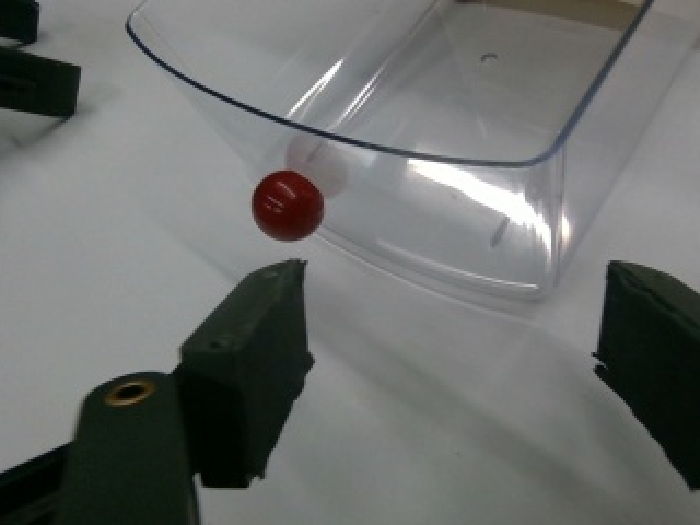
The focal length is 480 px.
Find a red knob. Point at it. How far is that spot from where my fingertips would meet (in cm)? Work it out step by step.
Where the fingertips would meet: pixel (452, 298), depth ≈ 11.2 cm
Red knob: pixel (287, 204), depth ≈ 11.1 cm
Ahead = object depth - fingertip depth = 11.1 - 11.2 = -0.1 cm
Right of the fingertips ≈ -3.8 cm
Down from the fingertips ≈ -2.2 cm
Total distance = sqrt(ahead^2 + right^2 + down^2) = sqrt((-0.1)^2 + (-3.8)^2 + (-2.2)^2) = 4.4 cm
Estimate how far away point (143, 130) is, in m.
0.204
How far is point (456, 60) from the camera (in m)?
0.194
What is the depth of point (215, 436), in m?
0.066
